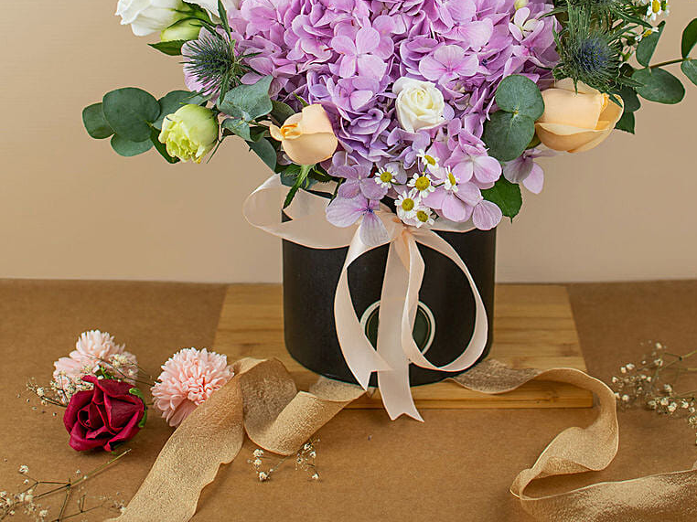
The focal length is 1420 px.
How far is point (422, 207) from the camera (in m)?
0.848
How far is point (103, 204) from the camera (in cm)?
109.9
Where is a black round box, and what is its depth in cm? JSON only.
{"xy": [365, 292], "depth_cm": 92.6}
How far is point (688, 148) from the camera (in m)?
1.100
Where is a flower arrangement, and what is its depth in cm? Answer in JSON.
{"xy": [399, 18], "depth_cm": 83.3}
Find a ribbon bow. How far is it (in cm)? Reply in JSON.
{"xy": [391, 293], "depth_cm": 91.0}
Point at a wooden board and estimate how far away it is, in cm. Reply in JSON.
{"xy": [513, 345], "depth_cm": 100.7}
